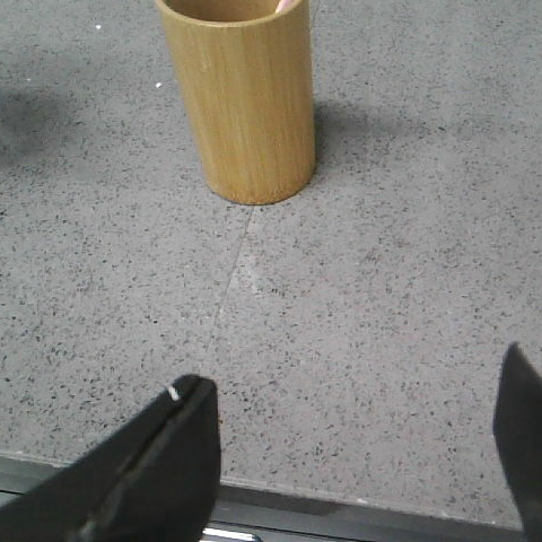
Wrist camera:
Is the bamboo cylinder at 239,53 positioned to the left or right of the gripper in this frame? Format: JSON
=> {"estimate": "left"}
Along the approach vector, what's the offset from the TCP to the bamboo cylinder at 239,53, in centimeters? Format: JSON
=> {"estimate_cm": 20.3}
